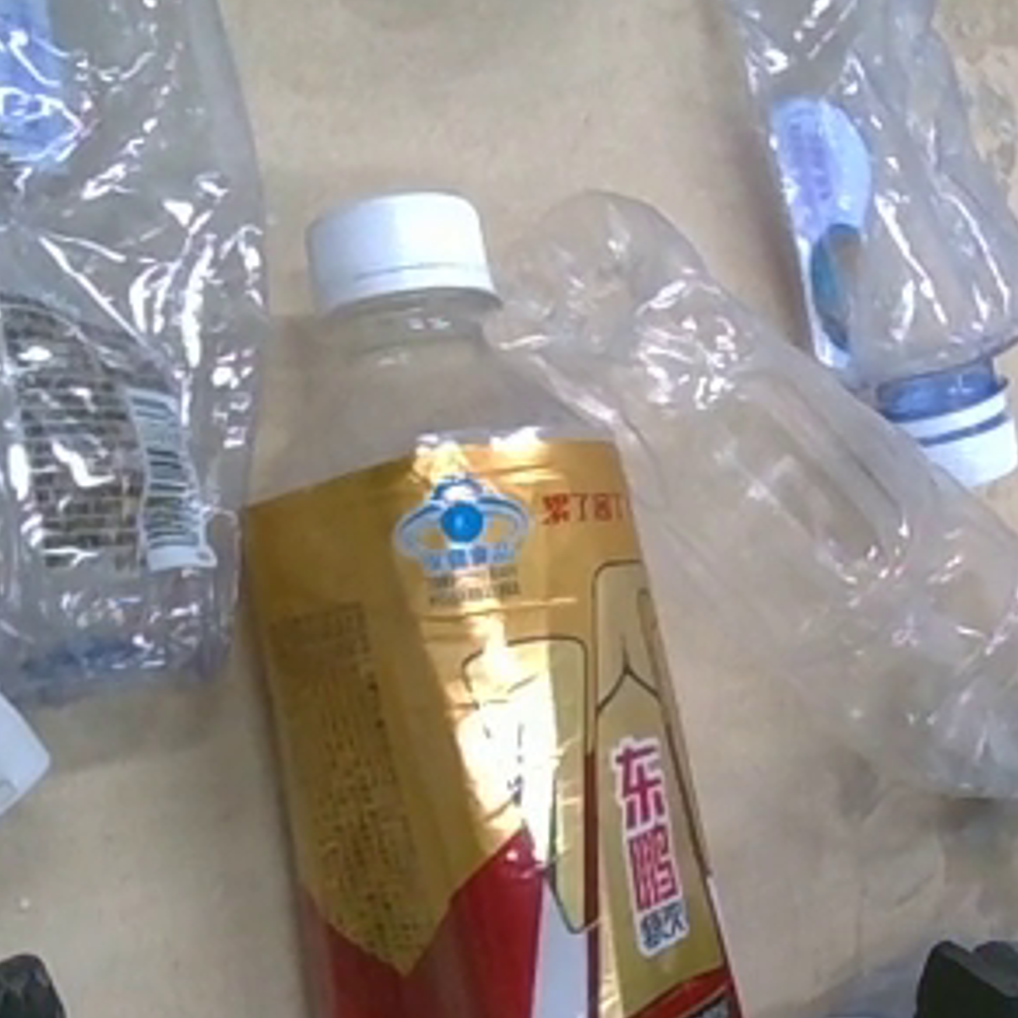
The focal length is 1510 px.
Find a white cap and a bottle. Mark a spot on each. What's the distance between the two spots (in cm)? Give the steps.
White cap: pixel (397, 239), depth ≈ 24.5 cm
Bottle: pixel (519, 970), depth ≈ 23.2 cm
Gap in the image plane ≈ 11.9 cm
Depth gap = 24.5 - 23.2 = 1.3 cm
Distance = √(gap in the image plane² + depth gap²) = √(11.9² + 1.3²) = 12.0 cm
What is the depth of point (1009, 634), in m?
0.332
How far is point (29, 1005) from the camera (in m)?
0.136
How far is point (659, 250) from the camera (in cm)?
26.6
